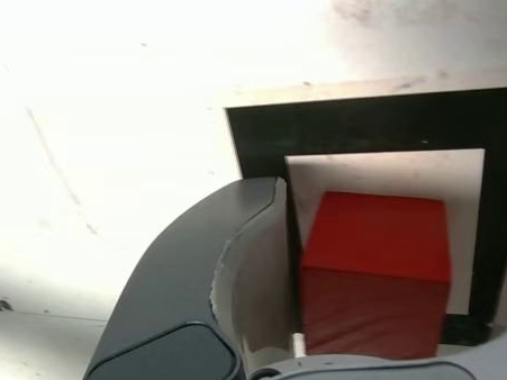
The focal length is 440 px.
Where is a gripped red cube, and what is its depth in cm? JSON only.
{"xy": [376, 268], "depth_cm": 11.9}
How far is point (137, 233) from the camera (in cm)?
18.8
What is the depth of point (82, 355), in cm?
26.1
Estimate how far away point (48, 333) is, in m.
0.255
